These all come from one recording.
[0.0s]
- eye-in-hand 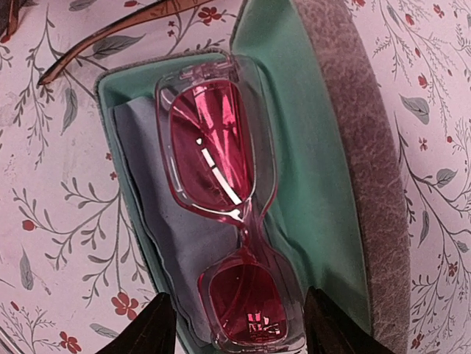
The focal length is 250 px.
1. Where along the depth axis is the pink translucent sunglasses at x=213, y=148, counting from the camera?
10.3cm
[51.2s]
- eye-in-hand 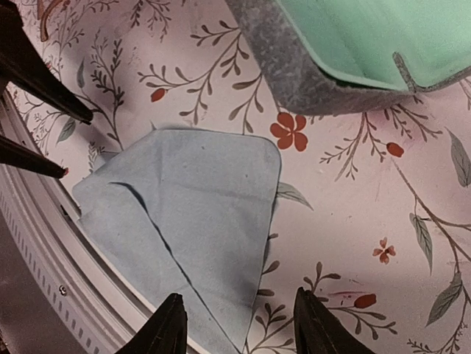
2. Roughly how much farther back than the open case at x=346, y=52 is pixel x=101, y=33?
6.1cm
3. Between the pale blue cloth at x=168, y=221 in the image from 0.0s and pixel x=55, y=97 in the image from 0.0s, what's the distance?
9.9cm
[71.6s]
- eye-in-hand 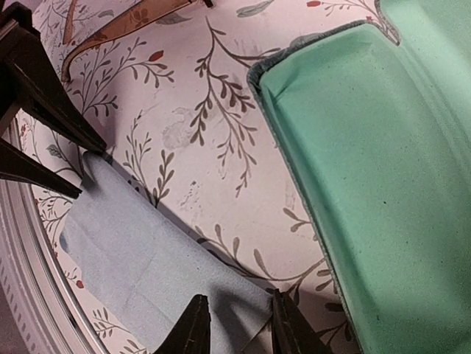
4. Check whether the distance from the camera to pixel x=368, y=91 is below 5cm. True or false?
False
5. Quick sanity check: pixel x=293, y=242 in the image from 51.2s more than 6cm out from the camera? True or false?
True
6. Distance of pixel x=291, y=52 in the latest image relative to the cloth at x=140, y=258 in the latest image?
12.2cm
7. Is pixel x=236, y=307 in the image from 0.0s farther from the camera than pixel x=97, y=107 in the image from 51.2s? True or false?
False
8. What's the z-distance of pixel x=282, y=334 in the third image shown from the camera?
7.6cm
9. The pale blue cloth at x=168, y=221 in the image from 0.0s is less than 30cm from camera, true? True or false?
True
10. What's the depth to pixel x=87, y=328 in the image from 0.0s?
12.1cm
